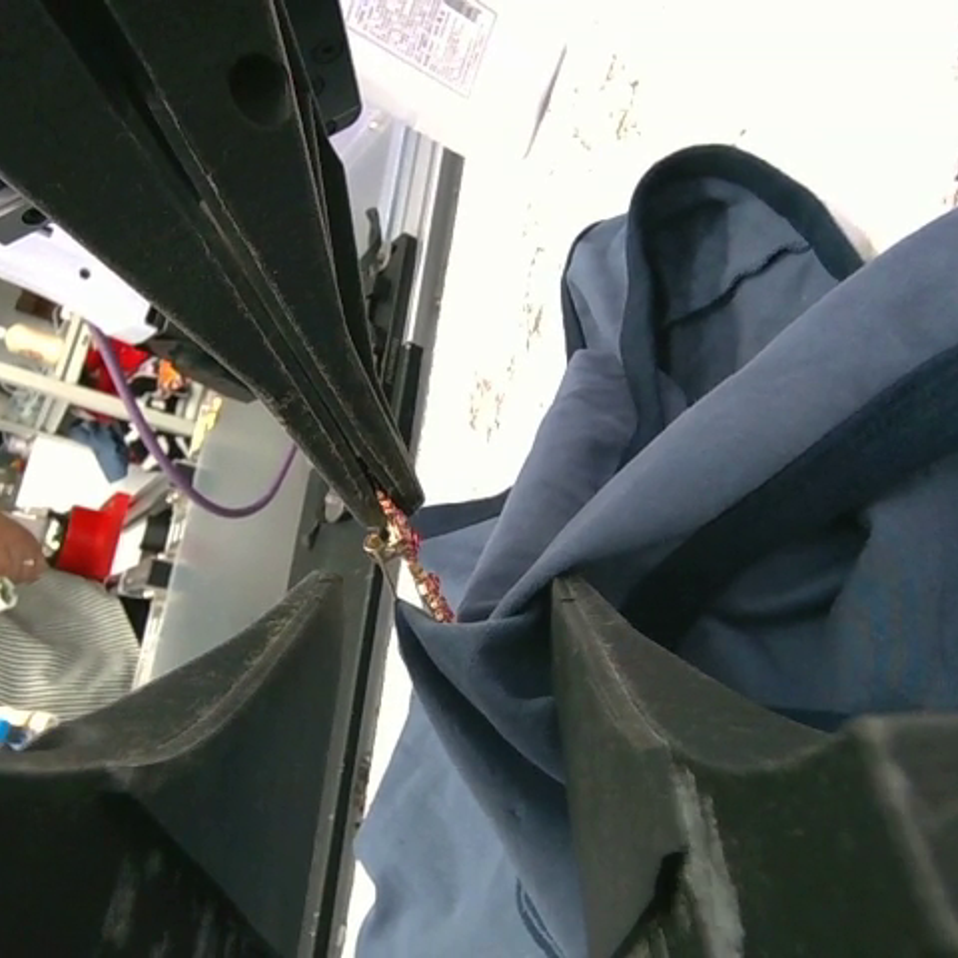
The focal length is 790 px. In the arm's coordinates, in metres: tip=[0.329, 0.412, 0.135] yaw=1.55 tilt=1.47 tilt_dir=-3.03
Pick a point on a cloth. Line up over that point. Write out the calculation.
Cloth: at (833, 619)
Spot straight below the gripper: (444, 586)
Error right in the picture ≈ 0.043 m
Error up in the picture ≈ -0.008 m
Picture right, in the arm's axes = (cos(yaw), sin(yaw)) = (cos(1.55), sin(1.55)) = (0.021, 1.000)
Picture up, in the arm's axes = (-sin(yaw), cos(yaw)) = (-1.000, 0.021)
Move = error right × picture right + error up × picture up = 0.043 × (0.021, 1.000) + (-0.008) × (-1.000, 0.021) = (0.009, 0.043) m
Target = tip + move = (0.329, 0.412) + (0.009, 0.043) = (0.338, 0.455) m
Length of the move = √(0.009² + 0.043²) = 0.044 m
Lined up before moving (within 0.02 m)? 0.044 ≥ 0.02, so no
